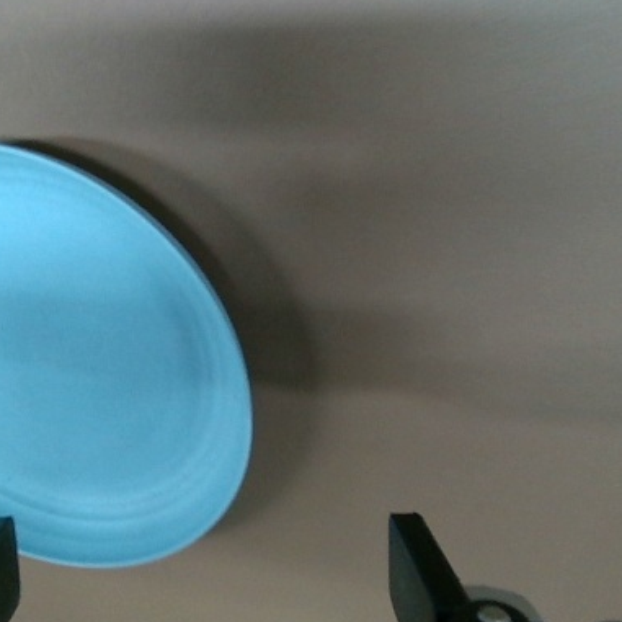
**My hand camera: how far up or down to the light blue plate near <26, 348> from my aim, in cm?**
That's 2.1 cm up, gripper frame.

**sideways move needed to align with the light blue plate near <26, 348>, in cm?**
Around 8.7 cm left.

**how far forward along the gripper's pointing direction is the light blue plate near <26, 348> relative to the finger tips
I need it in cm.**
12.4 cm from the fingertips.

